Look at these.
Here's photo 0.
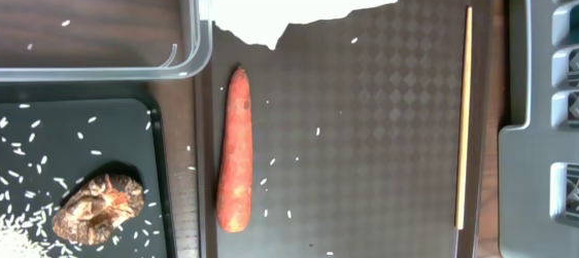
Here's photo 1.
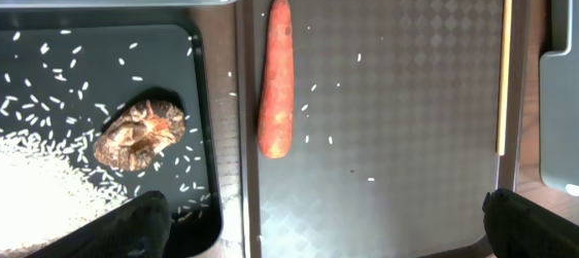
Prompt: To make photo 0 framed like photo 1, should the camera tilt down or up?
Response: Down.

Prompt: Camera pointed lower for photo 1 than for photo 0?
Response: Yes.

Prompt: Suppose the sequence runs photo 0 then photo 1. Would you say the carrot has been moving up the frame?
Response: Yes.

